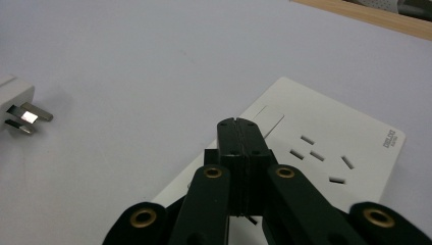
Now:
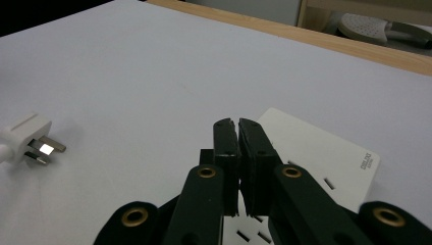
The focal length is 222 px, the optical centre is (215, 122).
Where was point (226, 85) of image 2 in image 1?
[231, 52]
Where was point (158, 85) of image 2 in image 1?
[155, 51]
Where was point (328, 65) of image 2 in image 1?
[344, 34]
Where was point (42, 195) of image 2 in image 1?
[26, 167]
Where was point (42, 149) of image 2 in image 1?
[24, 117]
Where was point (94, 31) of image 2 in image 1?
out of view
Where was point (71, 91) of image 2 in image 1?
[59, 55]
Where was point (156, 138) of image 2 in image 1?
[153, 108]
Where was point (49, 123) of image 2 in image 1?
[31, 88]
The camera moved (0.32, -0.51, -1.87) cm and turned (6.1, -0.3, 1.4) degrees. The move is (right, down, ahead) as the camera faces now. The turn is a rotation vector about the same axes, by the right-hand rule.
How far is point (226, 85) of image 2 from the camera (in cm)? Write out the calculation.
Same point in image 1: (231, 52)
Lens distortion: small
Without the rotation = (231, 52) rotated by (-6.1, 0.3, -1.4) degrees = (230, 77)
Disparity in y = 77 − 85 = -8 px, too small to triangulate
Depth ≈ 25.2 cm
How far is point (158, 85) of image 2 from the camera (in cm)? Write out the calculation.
Same point in image 1: (155, 51)
Lens distortion: small
Without the rotation = (155, 51) rotated by (-6.1, 0.3, -1.4) degrees = (156, 78)
Disparity in y = 78 − 85 = -7 px, too small to triangulate
Depth ≈ 25.9 cm
